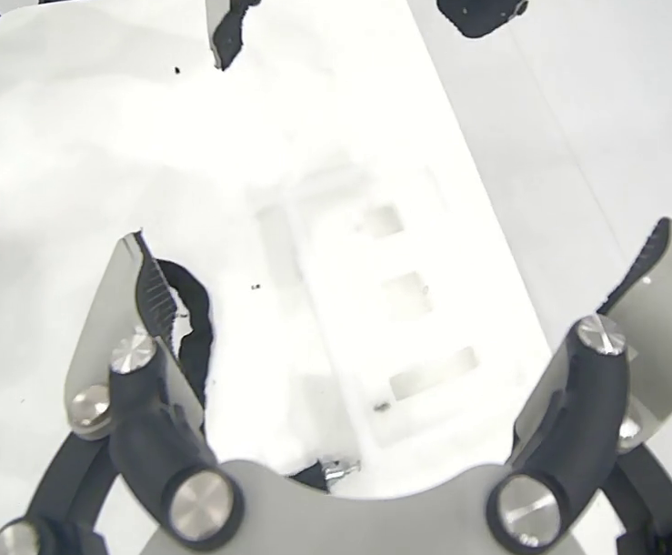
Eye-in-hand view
Range to the tray at (321, 329)? Reply in plain English. -> The image puts the tray at (321, 329) at a depth of 0.493 m.
what's the gap in depth from the surface at (228, 321) to the surface at (361, 37)
Reply in plain English. -> The range offset of the surface at (361, 37) beyond the surface at (228, 321) is 0.104 m.
how far away is the surface at (520, 42) from the camera in this shot
Reply in plain English. -> The surface at (520, 42) appears at a camera distance of 1.446 m.
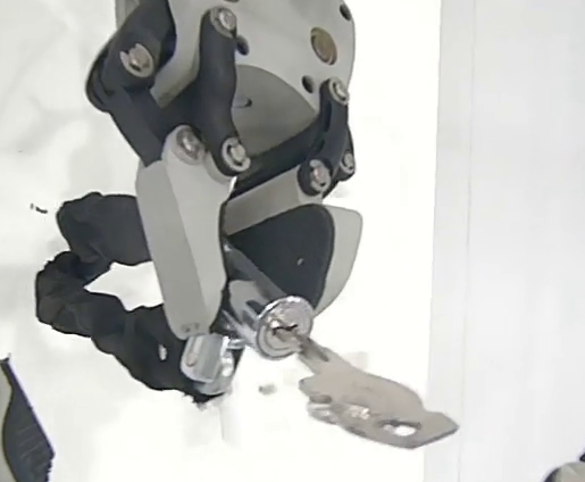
Range to the surface at (554, 422)? Reply in plain English. -> The image puts the surface at (554, 422) at a depth of 1.610 m.
what's the gap in depth from the cylinder at (281, 326) to the surface at (60, 34)
Reply in plain English. -> The range offset of the surface at (60, 34) beyond the cylinder at (281, 326) is 0.286 m.
how far away is the surface at (153, 55) from the camera in this shot
Reply in plain English. -> The surface at (153, 55) appears at a camera distance of 0.155 m.
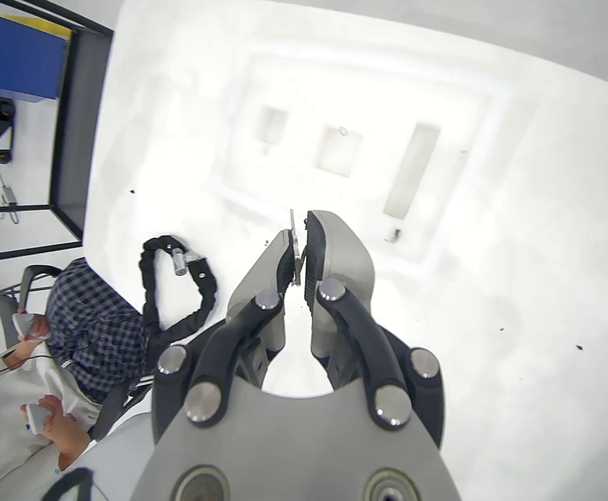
Range to the surface at (351, 45)? Reply in plain English. -> The image puts the surface at (351, 45) at a depth of 0.261 m.
what's the gap in depth from the surface at (428, 340) to the surface at (121, 327)
Reply in plain English. -> The range offset of the surface at (121, 327) beyond the surface at (428, 340) is 0.426 m.
how far away is the foam tray at (467, 120) from the camera in this shot
Reply in plain English. -> The foam tray at (467, 120) appears at a camera distance of 0.223 m.
